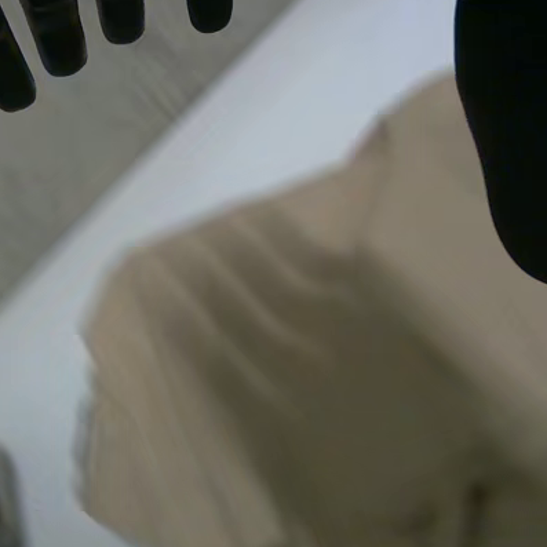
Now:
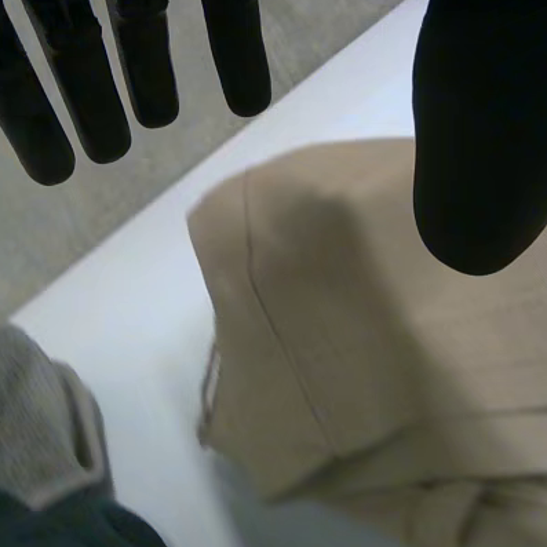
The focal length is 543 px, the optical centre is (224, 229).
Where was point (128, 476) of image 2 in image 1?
[39, 529]
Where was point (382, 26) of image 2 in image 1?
[253, 54]
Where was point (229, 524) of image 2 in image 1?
out of view
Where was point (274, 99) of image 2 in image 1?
[164, 133]
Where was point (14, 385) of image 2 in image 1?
out of view
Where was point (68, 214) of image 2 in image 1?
out of view
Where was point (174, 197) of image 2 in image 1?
[78, 241]
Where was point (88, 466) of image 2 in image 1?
out of view
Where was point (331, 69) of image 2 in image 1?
[211, 100]
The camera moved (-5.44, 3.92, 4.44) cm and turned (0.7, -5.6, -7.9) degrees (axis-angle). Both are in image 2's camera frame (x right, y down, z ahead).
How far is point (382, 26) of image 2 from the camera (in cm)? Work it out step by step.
In image 1: (253, 54)
Lens distortion: small
With the camera's turn undone = (253, 54) rotated by (-0.7, 5.6, 7.9) degrees = (330, 69)
Shift in x = 330 - 382 = -52 px
Pixels from centre = 330 - 224 = 106 px
Depth = (focal length * move right - pixels from centre * move ahead) / shift = (543 * (-5.44) - 106 * 4.44) / (-52) = (-2953.92 - 470.64) / (-52) = -3424.56 / (-52) = 65.9 cm
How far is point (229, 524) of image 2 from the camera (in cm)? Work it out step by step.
In image 1: out of view, so can't triangulate
Estimated depth: about 23.9 cm
